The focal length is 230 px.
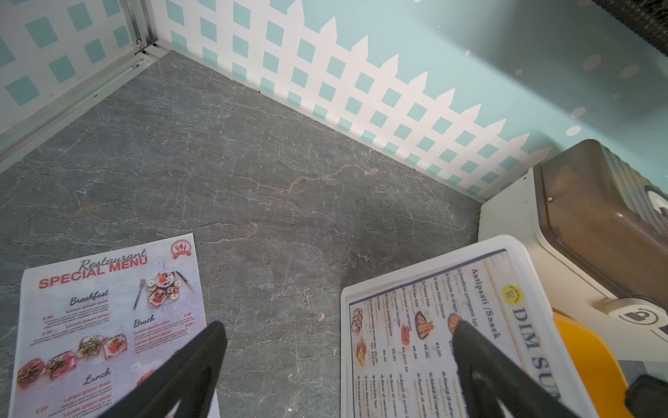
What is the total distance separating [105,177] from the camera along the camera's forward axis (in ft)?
0.944

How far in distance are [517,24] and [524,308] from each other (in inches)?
15.54

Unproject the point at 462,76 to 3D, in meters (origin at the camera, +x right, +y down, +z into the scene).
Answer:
(0.223, -0.209, 0.414)

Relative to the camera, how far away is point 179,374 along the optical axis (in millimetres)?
70

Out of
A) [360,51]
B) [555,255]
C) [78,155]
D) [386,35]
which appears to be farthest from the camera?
[360,51]

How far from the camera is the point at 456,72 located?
0.410 meters

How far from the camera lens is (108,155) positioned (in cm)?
30.2

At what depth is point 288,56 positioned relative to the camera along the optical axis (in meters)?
0.442

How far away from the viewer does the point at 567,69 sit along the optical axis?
0.378 meters

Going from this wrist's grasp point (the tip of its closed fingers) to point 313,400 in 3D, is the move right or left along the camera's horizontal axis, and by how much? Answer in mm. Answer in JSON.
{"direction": "left", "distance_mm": 26}

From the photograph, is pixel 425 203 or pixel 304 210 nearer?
pixel 304 210

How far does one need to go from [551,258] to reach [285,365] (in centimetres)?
40.0

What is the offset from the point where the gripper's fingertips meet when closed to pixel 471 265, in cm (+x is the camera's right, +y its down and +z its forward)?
(11.6, 0.0, 10.5)

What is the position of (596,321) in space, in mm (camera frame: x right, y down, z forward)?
(427, 183, 384)

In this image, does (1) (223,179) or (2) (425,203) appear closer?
(1) (223,179)

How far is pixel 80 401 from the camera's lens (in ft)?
0.653

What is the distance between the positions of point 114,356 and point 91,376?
0.69 inches

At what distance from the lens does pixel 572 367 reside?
140 mm

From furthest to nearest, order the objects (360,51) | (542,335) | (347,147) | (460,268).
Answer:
1. (347,147)
2. (360,51)
3. (460,268)
4. (542,335)

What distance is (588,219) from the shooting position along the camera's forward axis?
11.83 inches

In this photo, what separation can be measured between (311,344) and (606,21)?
0.576m

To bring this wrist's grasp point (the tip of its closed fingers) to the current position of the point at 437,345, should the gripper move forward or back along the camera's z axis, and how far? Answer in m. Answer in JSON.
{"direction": "forward", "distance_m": 0.105}

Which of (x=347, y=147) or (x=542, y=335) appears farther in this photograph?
(x=347, y=147)

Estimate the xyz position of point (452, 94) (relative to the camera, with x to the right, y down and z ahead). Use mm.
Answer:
(217, -190, 439)

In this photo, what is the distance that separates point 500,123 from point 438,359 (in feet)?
1.467

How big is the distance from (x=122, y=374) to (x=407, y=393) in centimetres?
26.1

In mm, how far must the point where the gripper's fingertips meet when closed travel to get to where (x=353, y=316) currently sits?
214
